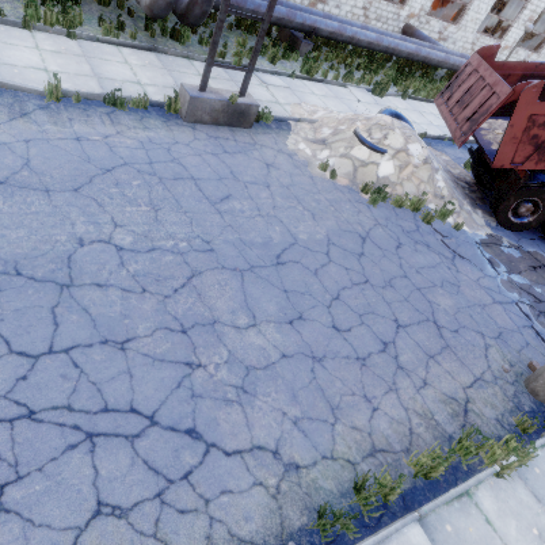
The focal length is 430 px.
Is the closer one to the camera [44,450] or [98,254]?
[44,450]

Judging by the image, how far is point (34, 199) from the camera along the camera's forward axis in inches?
239

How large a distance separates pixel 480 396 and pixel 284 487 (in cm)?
377

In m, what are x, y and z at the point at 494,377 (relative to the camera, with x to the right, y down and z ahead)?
(3.52, 1.71, 7.17)

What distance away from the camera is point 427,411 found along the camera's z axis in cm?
605

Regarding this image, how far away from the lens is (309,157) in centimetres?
1043

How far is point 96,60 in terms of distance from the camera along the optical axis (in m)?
10.1

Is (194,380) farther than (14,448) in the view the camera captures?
Yes

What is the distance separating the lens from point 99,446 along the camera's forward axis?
401 cm

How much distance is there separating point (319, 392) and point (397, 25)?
925 inches

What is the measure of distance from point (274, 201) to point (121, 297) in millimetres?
4057

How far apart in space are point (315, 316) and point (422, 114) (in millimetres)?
13147

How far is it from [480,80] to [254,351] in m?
9.21

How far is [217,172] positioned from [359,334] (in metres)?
4.17

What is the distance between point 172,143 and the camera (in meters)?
8.70

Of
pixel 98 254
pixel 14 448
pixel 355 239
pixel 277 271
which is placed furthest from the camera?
pixel 355 239

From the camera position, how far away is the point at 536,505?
221 inches

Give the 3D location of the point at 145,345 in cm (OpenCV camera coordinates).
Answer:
(-153, 87, 504)

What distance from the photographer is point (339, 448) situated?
507 centimetres

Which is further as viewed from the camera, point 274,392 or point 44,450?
point 274,392

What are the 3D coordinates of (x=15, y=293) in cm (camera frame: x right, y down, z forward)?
(-302, 25, 485)

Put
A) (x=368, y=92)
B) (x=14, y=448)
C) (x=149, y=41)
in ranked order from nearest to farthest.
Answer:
1. (x=14, y=448)
2. (x=149, y=41)
3. (x=368, y=92)

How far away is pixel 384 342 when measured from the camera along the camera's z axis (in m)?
6.76
